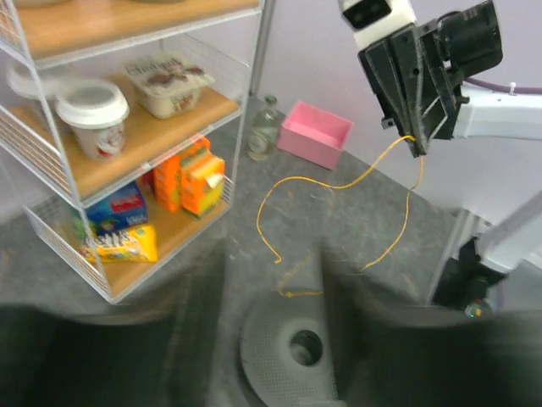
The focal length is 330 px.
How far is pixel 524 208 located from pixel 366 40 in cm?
39.2

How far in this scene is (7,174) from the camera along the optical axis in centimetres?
56.0

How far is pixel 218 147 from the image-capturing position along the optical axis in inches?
33.48

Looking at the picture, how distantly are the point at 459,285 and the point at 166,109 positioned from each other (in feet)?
2.01

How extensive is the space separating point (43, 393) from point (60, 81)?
424 mm

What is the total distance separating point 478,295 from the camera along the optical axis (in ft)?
2.01

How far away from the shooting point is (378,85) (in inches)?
13.75

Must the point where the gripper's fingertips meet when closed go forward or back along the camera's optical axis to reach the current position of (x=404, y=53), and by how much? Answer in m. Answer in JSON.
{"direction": "forward", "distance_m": 0.171}

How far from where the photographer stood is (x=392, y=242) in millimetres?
767

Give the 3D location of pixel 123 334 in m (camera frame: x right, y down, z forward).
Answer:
(-0.023, 0.020, 0.050)

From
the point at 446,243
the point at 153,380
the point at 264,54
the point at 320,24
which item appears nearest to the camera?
the point at 153,380

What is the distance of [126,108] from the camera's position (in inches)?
14.89

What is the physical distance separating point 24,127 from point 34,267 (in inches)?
11.99

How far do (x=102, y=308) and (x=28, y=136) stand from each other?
0.29 meters

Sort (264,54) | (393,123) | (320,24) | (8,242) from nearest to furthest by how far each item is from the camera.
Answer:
(393,123), (8,242), (320,24), (264,54)

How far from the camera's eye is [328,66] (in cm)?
91.0

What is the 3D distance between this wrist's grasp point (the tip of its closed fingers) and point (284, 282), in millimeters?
506

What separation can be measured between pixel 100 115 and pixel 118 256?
0.959 feet

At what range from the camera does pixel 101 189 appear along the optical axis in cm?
38.8

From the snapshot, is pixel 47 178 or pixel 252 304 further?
pixel 252 304

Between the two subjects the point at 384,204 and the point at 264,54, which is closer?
the point at 384,204

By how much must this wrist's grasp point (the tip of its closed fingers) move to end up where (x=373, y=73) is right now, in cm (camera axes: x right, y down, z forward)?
(10.3, -15.6, 19.5)

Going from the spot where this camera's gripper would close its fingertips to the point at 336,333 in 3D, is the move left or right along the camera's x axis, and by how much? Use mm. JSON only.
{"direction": "right", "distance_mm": 22}

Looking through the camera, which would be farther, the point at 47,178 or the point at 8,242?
the point at 8,242

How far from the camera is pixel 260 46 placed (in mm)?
977

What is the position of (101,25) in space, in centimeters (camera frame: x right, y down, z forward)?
(-15.9, -16.2, 29.7)

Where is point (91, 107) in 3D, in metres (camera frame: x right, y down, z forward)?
(-0.199, -0.105, 0.356)
